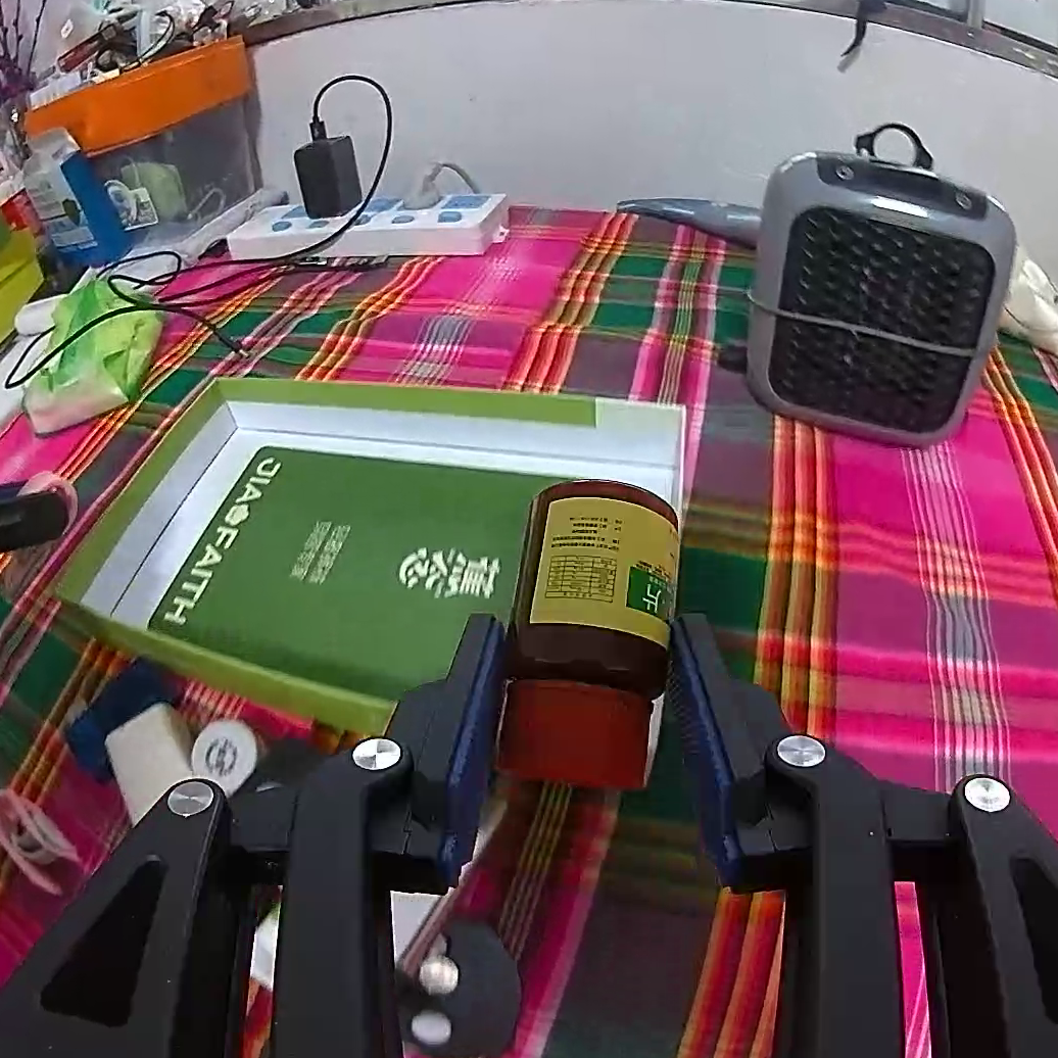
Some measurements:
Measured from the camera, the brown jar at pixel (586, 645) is 10.4cm away.
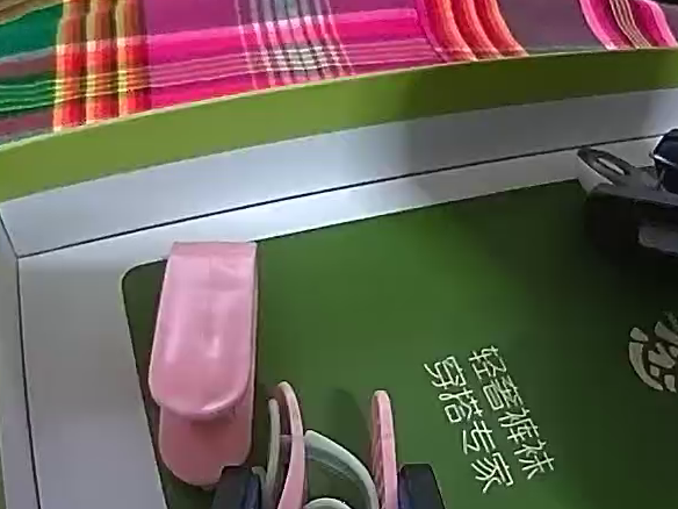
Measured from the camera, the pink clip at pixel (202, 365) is 12.0cm away.
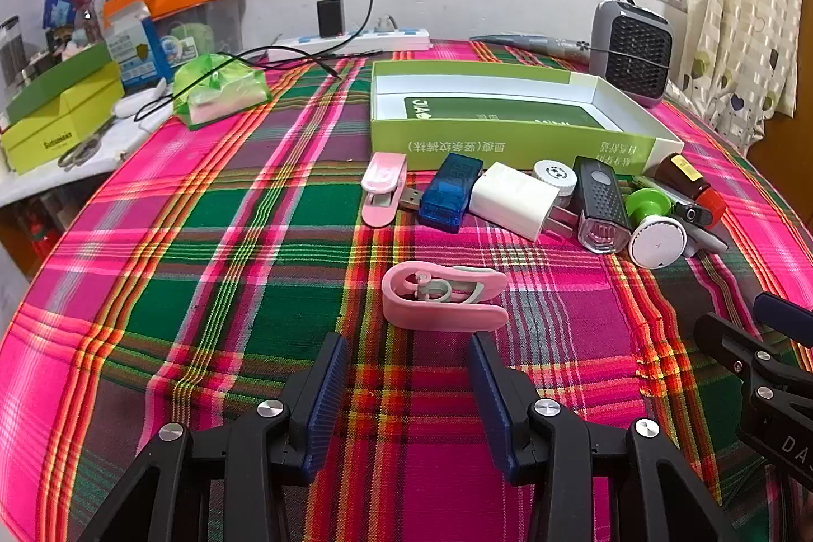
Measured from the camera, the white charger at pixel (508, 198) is 16.2cm away.
